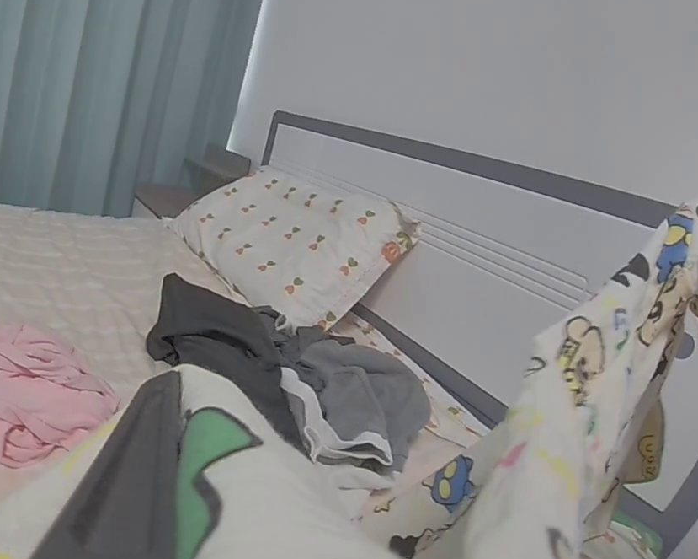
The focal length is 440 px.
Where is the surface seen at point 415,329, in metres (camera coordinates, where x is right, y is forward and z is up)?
(0.151, 1.051, -0.113)

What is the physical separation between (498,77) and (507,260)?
0.38 m

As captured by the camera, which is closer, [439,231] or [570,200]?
[570,200]

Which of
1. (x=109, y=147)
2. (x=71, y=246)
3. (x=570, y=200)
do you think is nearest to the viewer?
(x=570, y=200)

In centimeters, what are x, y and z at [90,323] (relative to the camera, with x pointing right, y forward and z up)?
(-44.1, 69.3, -9.9)

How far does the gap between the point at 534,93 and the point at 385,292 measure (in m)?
0.55

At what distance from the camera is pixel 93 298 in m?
0.77

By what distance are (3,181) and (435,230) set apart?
4.484ft

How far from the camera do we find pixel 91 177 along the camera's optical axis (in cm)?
137.3

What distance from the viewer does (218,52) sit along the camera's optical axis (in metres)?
1.55

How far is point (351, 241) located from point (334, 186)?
11.64 inches

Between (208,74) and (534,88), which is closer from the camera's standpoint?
(534,88)

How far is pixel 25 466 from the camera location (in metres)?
0.40

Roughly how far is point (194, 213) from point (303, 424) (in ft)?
2.75

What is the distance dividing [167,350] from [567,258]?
0.71 m

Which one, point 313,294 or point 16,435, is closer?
point 16,435

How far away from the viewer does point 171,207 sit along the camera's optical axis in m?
1.52

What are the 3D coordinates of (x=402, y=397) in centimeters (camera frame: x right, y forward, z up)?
(8.5, 71.3, -18.0)

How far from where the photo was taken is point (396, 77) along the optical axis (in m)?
1.11

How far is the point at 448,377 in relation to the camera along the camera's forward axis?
0.98m

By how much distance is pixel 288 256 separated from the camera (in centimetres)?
103.6

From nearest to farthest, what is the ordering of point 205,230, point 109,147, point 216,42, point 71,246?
point 71,246, point 205,230, point 109,147, point 216,42

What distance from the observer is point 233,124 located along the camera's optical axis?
1.72 m
